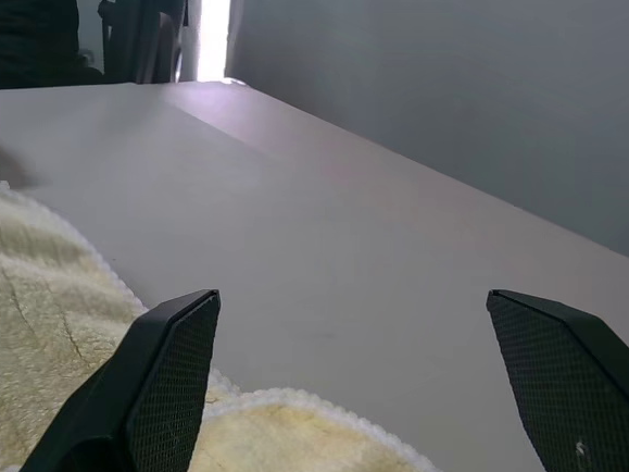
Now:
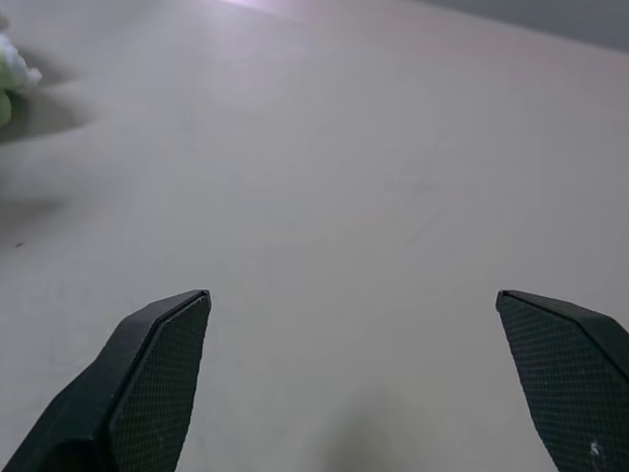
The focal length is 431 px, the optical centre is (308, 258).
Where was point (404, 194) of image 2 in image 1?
[294, 340]
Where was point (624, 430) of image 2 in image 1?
on the gripper
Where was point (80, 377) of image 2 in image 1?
on the gripper
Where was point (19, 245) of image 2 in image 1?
out of view
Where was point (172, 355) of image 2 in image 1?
on the gripper
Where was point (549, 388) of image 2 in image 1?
on the gripper
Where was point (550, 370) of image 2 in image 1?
on the gripper
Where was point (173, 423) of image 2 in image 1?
on the gripper
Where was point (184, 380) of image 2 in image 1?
on the gripper
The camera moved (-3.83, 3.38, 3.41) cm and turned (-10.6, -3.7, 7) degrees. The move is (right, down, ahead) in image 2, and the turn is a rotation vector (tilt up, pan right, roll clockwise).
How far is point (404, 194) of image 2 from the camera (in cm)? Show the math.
Same point in image 1: (294, 340)
Lens distortion: small
With the camera's turn undone = (294, 340) rotated by (10.6, 3.7, -7) degrees = (327, 259)
Disparity in x = 327 - 404 = -77 px
Pixels from centre = 327 - 308 = 19 px
Depth = (focal length * move right - pixels from centre * move ahead) / disparity = (431 * (-3.83) - 19 * 3.41) / (-77) = (-1650.73 - 64.79) / (-77) = -1715.52 / (-77) = 22.3 cm
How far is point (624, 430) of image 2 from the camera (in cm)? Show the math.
Same point in image 1: it moves with the camera, so can't triangulate
Depth: about 6.2 cm
